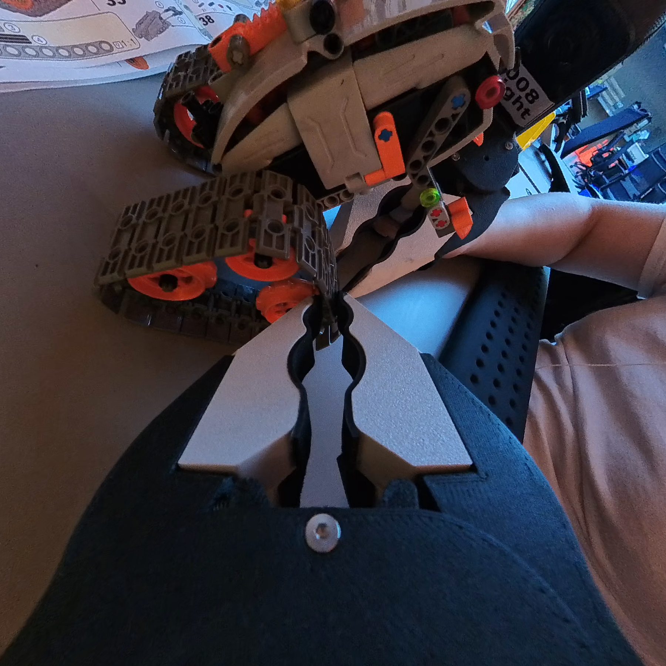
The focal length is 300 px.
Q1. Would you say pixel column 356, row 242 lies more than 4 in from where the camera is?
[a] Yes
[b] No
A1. a

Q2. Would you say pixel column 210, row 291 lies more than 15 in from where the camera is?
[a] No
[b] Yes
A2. a

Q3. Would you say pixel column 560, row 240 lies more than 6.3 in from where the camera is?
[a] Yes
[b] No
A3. a

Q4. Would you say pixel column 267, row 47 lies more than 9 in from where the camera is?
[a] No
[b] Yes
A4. a

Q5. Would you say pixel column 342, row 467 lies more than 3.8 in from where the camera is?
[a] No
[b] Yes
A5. b

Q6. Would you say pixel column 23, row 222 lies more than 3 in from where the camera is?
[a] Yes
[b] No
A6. a

